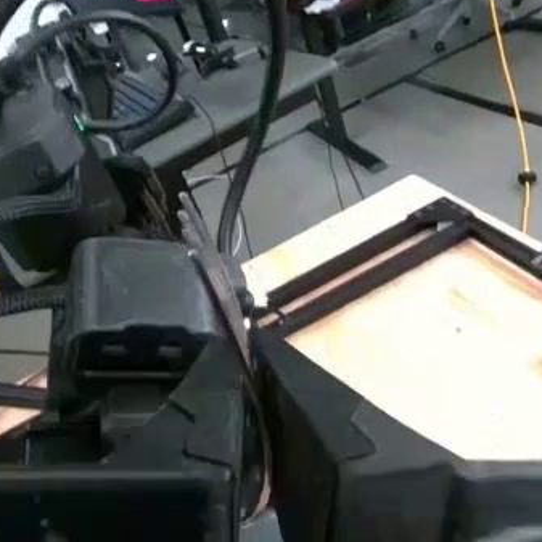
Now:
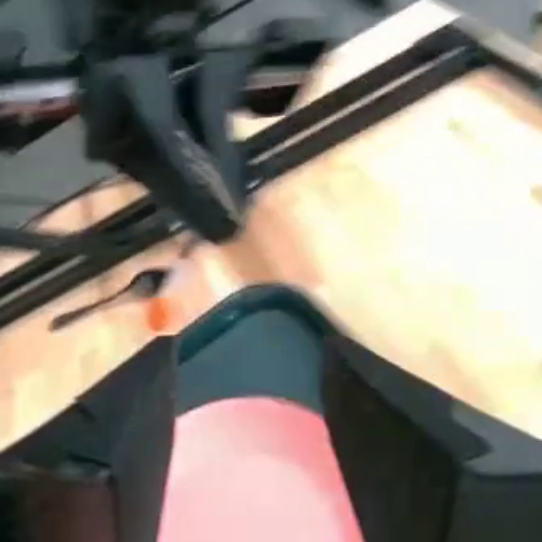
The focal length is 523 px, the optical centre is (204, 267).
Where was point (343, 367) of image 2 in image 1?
on the gripper
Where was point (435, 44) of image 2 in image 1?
[429, 215]
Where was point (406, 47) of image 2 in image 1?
[401, 219]
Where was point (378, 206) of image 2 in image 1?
[386, 372]
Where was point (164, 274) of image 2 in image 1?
hidden
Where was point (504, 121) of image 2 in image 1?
[501, 290]
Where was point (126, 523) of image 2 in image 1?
on the gripper
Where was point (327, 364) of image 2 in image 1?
on the gripper
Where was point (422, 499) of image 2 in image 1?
on the gripper
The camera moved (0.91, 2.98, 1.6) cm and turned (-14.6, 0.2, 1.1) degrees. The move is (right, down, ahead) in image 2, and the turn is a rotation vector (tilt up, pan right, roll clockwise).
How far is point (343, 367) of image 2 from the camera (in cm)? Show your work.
In image 1: it moves with the camera, so can't triangulate
Depth ≈ 9.1 cm
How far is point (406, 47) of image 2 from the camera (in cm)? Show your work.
In image 1: (401, 219)
Lens distortion: small
Without the rotation = (401, 219) rotated by (14.6, -0.2, -1.1) degrees = (408, 74)
Shift in y = 74 - 47 = 27 px
Pixels from centre = 74 - 267 = -193 px
Depth = (focal length * move down - pixels from centre * move ahead) / shift = (523 * 2.98 - (-193) * 1.6) / 27 = (1558.54 - (-308.8)) / 27 = 1867.34 / 27 = 69.2 cm
